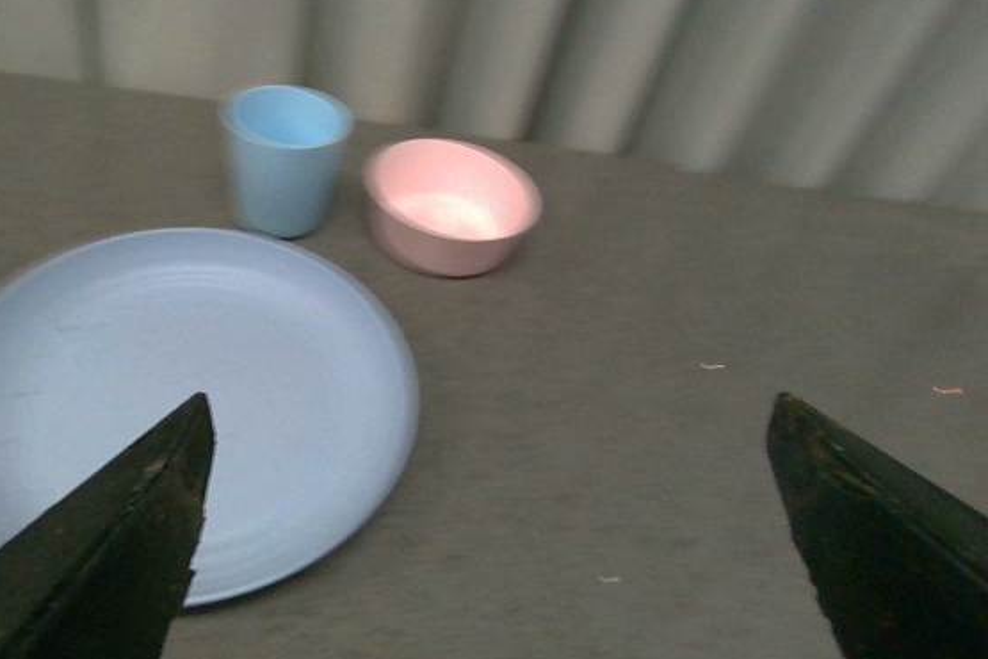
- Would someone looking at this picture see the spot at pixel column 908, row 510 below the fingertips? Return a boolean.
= true
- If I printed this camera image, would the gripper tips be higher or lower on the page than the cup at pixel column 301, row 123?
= lower
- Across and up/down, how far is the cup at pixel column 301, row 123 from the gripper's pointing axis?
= 9.3 cm to the left, then 10.3 cm down
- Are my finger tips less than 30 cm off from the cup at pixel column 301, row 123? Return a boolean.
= false
